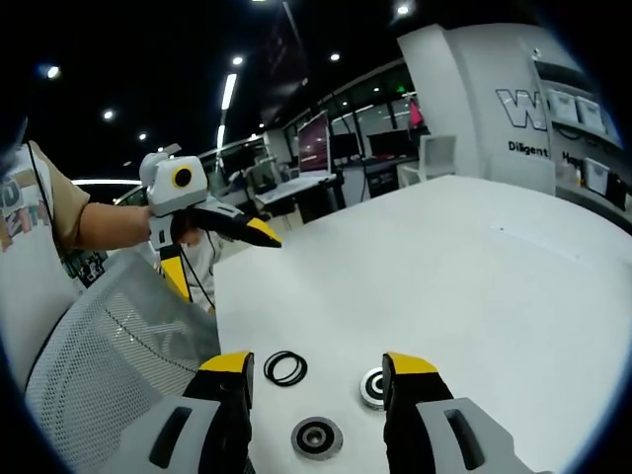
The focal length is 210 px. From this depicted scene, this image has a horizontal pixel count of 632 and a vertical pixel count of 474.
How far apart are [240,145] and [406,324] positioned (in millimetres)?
5300

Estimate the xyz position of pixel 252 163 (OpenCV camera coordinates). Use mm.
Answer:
(-1153, -1523, 3283)

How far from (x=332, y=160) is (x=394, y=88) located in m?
3.170

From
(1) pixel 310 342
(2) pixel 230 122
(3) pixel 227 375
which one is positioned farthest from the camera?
(2) pixel 230 122

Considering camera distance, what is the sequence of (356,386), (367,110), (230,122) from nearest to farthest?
(356,386) → (367,110) → (230,122)

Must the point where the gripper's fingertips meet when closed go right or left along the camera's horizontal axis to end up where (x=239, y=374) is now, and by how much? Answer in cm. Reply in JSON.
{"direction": "left", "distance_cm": 4.0}

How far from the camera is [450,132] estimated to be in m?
1.633

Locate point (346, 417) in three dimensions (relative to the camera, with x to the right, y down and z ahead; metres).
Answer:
(0.025, 0.152, 0.145)

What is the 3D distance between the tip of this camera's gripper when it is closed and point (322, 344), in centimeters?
12.1

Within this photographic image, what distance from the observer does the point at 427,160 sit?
1.495m

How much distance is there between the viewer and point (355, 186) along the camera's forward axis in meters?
2.101

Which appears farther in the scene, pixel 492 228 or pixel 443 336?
pixel 492 228

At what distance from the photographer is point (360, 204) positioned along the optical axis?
708 mm

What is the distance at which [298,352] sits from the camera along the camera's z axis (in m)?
0.231

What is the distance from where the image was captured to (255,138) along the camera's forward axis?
14.622 feet

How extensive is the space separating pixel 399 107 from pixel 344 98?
4.381 ft

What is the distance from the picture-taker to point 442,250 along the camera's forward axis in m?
0.343

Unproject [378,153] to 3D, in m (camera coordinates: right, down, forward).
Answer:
(0.936, -1.512, 2.899)

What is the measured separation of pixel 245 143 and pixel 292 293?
518.6 centimetres

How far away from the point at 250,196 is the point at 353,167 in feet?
6.934

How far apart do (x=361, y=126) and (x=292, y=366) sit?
4227 mm

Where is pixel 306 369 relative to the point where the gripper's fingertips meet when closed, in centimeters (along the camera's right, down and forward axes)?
(-1.7, 7.0, 7.9)

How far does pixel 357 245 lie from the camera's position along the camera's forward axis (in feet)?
1.456

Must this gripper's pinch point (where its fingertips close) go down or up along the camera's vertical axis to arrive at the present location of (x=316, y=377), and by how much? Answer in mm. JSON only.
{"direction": "down", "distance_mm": 74}

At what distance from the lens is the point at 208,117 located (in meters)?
2.929

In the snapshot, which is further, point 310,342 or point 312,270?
point 312,270

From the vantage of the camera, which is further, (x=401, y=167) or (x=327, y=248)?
(x=401, y=167)
